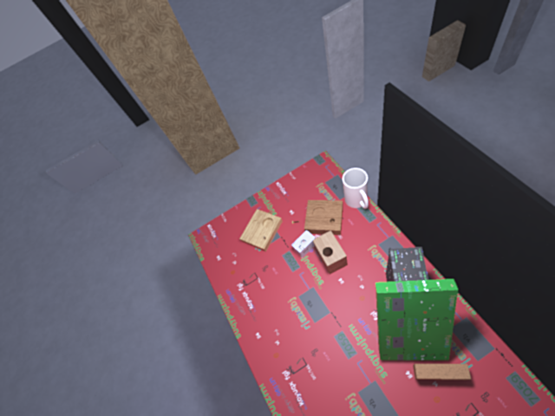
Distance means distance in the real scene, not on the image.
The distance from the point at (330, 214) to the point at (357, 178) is 138 mm.
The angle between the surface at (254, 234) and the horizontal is 0°.
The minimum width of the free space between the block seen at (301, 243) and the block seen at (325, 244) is 11 mm.
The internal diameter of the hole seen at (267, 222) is 36 mm.
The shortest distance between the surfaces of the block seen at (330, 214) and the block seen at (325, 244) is 19 mm.
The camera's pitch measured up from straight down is 32°.
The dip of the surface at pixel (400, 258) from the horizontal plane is 0°.
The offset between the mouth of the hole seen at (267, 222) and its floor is 13 mm.
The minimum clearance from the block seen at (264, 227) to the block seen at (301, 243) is 80 mm.
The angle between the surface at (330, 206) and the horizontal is 0°.
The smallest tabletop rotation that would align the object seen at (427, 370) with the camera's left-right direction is 1°.
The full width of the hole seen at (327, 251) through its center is 29 mm.
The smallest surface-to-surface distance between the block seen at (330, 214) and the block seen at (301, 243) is 9 mm.
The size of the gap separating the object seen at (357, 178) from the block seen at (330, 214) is 13 mm.
